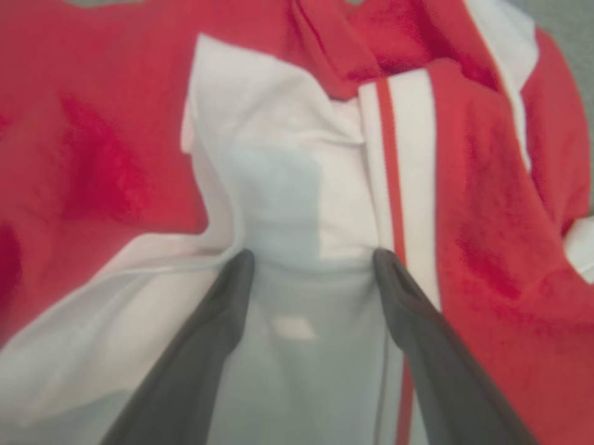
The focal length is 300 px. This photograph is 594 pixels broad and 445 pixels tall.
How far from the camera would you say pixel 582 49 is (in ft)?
0.411

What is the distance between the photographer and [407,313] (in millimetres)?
75

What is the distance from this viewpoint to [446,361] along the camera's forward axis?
2.46 inches

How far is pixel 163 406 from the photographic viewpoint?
0.058m

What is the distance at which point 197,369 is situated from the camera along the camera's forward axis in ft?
0.220

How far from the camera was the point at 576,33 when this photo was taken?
0.126 m

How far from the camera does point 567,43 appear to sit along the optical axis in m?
0.125
